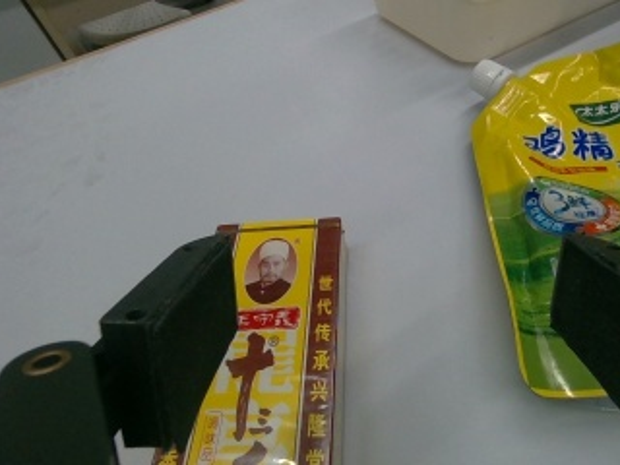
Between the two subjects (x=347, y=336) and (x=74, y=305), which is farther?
(x=74, y=305)

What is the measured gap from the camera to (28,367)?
0.065 meters

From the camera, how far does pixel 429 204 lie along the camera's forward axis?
0.216m

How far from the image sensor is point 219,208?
243 mm

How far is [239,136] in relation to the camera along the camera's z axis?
0.283 metres

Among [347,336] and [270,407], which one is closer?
[270,407]

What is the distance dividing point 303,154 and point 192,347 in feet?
0.641

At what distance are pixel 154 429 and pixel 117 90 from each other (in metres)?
0.341

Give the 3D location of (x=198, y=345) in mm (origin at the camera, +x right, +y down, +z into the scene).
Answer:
(-20, 21, 80)

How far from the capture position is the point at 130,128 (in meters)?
0.310

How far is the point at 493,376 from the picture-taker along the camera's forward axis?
156 millimetres

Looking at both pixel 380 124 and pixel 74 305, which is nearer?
pixel 74 305

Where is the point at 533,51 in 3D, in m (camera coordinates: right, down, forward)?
(0.160, -0.130, 0.286)

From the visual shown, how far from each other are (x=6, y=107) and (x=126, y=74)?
0.096 meters

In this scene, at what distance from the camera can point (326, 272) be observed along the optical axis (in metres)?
0.174

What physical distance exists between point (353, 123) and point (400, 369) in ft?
0.537

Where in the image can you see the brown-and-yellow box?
(272, 349)

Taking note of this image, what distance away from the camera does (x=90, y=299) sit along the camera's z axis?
0.718 feet
